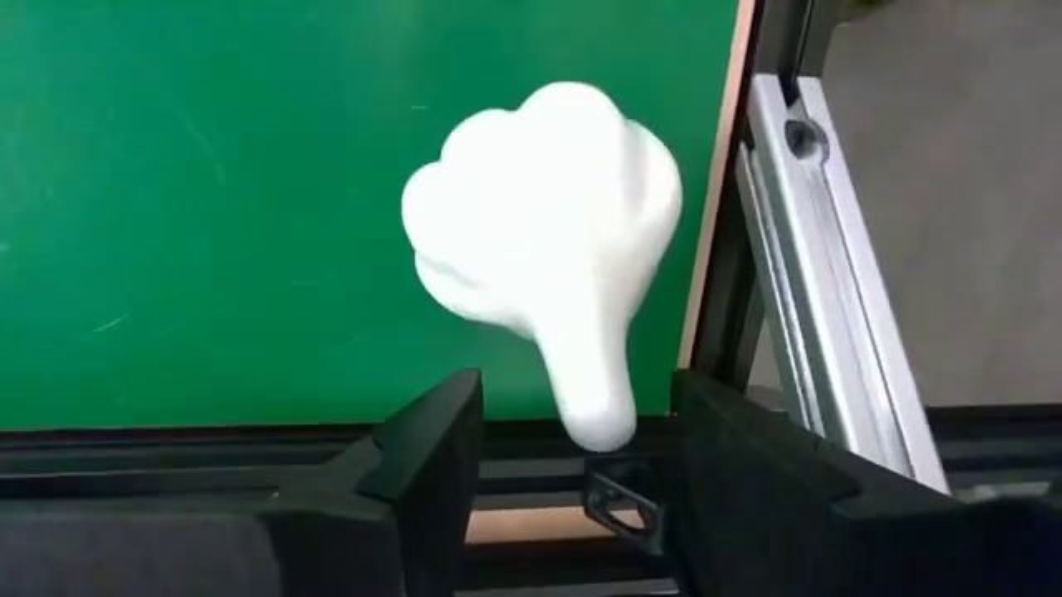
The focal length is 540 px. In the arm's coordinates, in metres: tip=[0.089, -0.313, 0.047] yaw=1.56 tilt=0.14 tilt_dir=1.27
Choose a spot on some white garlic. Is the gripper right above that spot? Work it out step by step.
White garlic: pixel (548, 218)
Spot straight below the gripper: (584, 397)
Offset right in the picture ≈ -0.004 m
Offset up in the picture ≈ 0.034 m
Picture right, in the arm's axes = (cos(yaw), sin(yaw)) = (cos(1.56), sin(1.56)) = (0.011, 1.000)
Picture up, in the arm's axes = (-sin(yaw), cos(yaw)) = (-1.000, 0.011)
Move = offset right × picture right + offset up × picture up = -0.004 × (0.011, 1.000) + 0.034 × (-1.000, 0.011) = (-0.034, -0.004) m
Target = tip + move = (0.089, -0.313) + (-0.034, -0.004) = (0.055, -0.317) m
Length of the move = √((-0.034)² + (-0.004)²) = 0.034 m
Lined up (within 0.02 m)? 0.034 ≥ 0.02, so no
